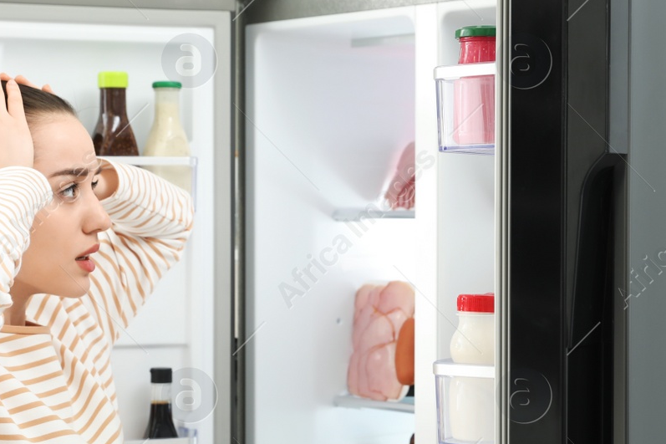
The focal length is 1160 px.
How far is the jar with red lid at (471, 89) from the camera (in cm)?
126.5
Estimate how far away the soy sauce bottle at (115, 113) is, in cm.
159.9
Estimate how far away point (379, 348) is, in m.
1.804
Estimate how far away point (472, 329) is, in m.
1.318
